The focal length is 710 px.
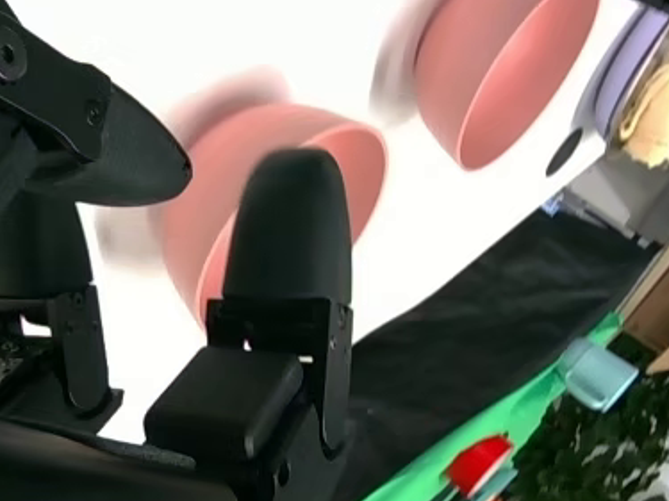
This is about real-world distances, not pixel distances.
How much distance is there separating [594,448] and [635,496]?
41.3cm

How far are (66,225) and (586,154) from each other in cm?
77.7

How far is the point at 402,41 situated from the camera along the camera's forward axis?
0.42m

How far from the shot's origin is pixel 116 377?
1.263ft

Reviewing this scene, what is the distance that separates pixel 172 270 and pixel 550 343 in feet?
2.56

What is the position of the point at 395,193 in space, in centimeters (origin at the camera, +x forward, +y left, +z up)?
(53.4, -4.3, 4.1)

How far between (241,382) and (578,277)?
3.297 feet

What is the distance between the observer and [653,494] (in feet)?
12.73

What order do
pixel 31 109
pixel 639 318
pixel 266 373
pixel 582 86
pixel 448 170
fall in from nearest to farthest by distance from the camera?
pixel 31 109 < pixel 266 373 < pixel 448 170 < pixel 582 86 < pixel 639 318

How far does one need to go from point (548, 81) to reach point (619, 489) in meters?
3.67

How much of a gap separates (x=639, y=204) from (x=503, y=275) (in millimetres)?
1096

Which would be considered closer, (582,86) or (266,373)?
(266,373)

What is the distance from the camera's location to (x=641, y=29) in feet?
2.18

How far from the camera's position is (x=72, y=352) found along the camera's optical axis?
0.13 metres

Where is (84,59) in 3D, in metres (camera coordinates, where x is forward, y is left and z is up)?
(0.249, 0.089, 0.068)

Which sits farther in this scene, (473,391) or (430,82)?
(473,391)

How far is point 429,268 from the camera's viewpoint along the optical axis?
70.7cm

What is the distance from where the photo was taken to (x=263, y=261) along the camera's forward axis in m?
0.13

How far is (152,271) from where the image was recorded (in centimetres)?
35.4

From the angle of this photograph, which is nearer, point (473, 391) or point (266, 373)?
point (266, 373)

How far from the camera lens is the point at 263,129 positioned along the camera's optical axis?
309mm

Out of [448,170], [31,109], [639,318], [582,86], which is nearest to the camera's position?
[31,109]

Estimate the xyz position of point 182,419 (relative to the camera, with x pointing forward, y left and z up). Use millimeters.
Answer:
(111, 25, -28)
